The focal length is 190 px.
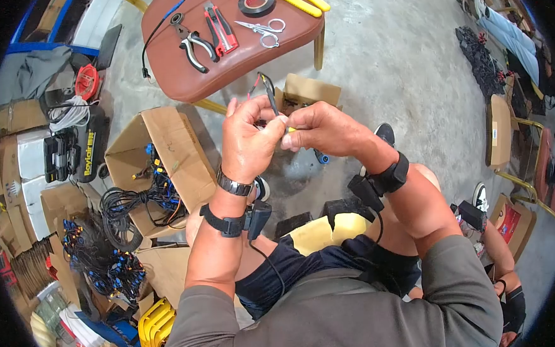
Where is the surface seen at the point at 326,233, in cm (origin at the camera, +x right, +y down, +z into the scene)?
(14.5, 17.8, 54.1)

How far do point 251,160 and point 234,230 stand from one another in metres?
0.115

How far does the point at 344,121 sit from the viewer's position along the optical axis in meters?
0.252

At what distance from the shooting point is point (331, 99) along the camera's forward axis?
0.620 m

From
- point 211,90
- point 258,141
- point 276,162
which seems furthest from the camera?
point 276,162

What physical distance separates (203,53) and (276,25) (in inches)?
5.75

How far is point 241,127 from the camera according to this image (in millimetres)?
238

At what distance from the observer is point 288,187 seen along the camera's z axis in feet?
2.682

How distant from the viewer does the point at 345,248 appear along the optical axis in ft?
1.556

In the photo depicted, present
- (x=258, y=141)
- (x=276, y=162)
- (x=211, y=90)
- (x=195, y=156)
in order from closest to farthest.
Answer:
(x=258, y=141), (x=211, y=90), (x=195, y=156), (x=276, y=162)

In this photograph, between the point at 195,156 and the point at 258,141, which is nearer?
the point at 258,141

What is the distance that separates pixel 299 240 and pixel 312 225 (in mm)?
61

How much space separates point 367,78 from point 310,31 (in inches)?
19.77

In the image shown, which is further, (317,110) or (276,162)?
(276,162)

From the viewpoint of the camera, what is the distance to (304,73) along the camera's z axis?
686 mm

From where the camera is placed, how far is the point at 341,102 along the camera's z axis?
2.301 ft

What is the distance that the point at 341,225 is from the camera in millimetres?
539

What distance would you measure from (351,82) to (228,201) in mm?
680

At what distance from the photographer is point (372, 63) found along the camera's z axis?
637mm

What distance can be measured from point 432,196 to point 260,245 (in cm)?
36.0

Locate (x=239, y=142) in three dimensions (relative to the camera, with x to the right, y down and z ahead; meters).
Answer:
(-0.048, -0.040, 0.240)

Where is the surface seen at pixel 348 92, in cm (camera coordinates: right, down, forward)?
(28.4, -32.1, 68.9)

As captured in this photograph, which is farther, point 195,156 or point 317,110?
point 195,156
